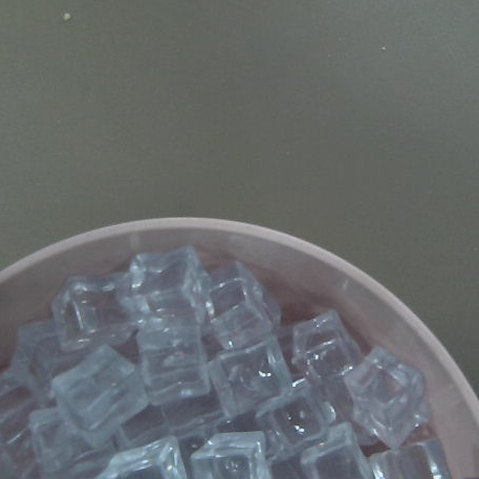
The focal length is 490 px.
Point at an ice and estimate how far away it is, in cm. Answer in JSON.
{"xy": [100, 394], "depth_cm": 16.9}
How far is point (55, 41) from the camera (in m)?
0.265
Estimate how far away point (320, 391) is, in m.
0.181
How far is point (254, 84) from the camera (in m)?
0.262
